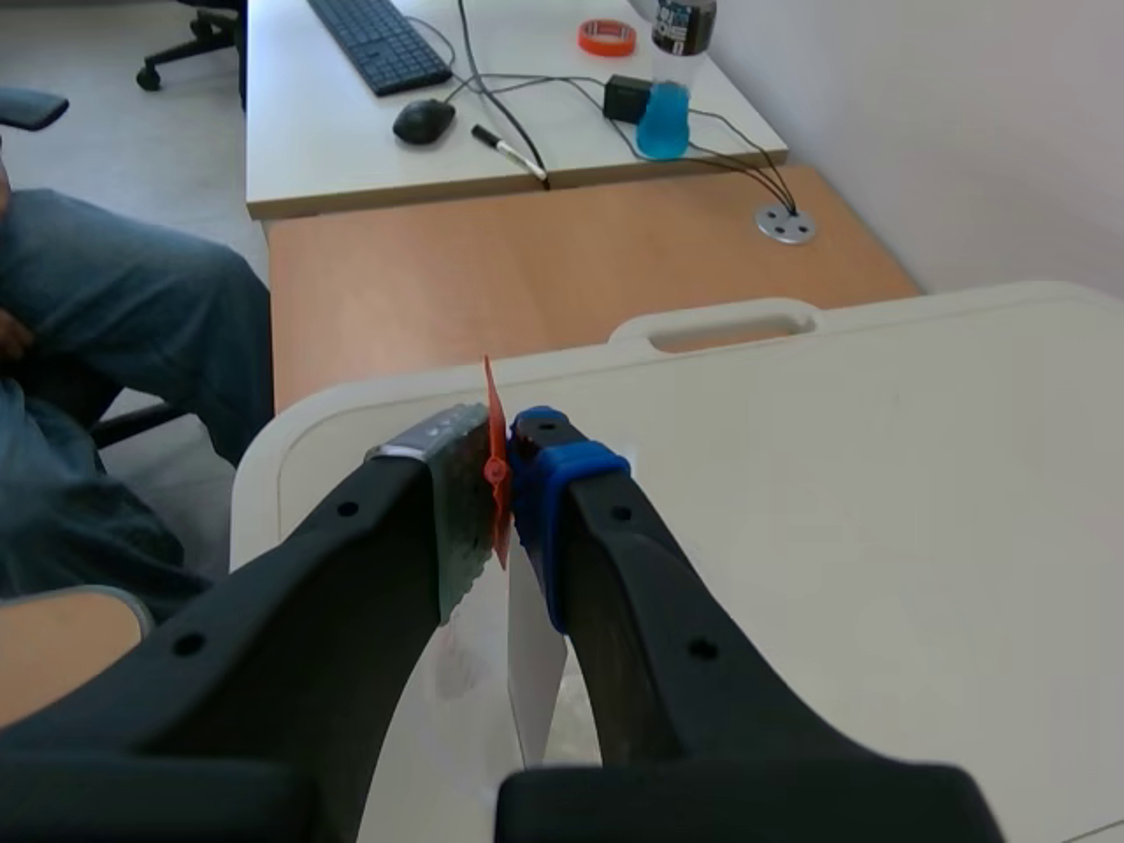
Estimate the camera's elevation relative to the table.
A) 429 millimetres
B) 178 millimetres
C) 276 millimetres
C) 276 millimetres
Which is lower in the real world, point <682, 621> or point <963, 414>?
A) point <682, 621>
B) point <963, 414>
B) point <963, 414>
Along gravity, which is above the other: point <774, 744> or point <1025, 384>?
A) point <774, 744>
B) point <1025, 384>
A) point <774, 744>
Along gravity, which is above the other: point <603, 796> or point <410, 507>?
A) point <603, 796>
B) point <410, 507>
A) point <603, 796>
